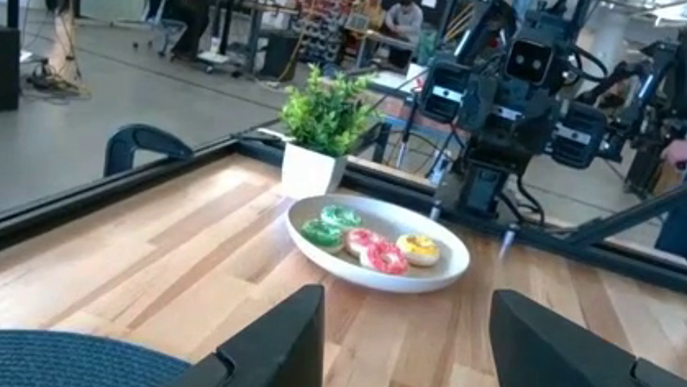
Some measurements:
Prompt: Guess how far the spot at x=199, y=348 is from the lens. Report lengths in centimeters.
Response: ~37.2 centimeters.

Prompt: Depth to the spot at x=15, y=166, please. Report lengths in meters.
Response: ~2.759 meters.

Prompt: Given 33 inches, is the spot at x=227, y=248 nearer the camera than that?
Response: Yes.

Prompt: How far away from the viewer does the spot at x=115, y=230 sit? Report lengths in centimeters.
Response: ~50.7 centimeters.

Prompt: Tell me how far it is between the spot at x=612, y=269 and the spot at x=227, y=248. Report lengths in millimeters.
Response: ~527 millimeters.

